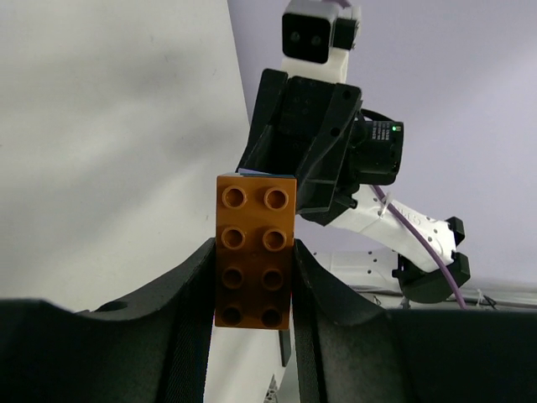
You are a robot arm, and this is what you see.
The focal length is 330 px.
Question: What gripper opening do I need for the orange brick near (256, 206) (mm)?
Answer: 29 millimetres

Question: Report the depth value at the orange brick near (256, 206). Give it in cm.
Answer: 12.5 centimetres

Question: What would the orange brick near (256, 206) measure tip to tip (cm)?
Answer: 6.0 centimetres

